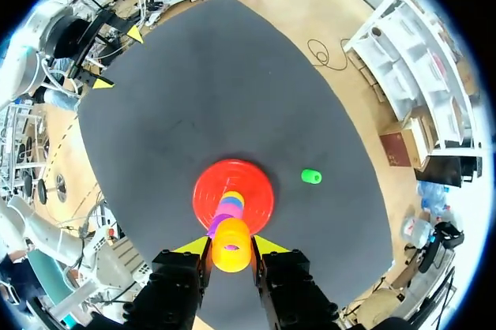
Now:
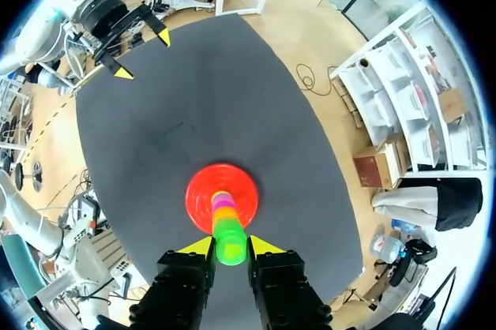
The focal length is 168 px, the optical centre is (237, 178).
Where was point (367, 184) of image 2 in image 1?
[396, 163]
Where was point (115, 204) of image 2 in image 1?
[126, 210]
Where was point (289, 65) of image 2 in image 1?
[298, 43]
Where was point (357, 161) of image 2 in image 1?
[383, 138]
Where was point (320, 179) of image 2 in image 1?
[344, 166]
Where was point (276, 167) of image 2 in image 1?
[292, 157]
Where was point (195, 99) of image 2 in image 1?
[191, 91]
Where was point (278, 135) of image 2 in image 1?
[290, 119]
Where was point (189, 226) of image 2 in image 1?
[198, 227]
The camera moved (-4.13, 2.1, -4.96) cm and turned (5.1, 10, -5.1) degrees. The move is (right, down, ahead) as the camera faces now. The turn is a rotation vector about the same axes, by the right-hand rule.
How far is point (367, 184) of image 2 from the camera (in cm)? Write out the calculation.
Match in image 1: (396, 163)
Lens distortion: too large to triangulate
Estimated depth ≈ 123.2 cm
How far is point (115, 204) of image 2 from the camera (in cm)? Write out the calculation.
Match in image 1: (126, 210)
Lens distortion: too large to triangulate
Estimated depth ≈ 36.4 cm
